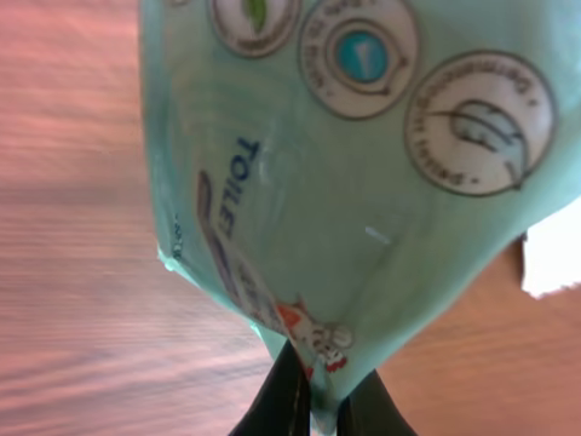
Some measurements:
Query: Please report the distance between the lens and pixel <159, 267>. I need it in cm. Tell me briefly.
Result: About 20.7 centimeters from the camera.
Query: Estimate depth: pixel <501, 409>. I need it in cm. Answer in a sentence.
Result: It's 26.1 centimeters away.
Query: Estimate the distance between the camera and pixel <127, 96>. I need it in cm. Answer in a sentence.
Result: I'd estimate 18.2 centimeters.
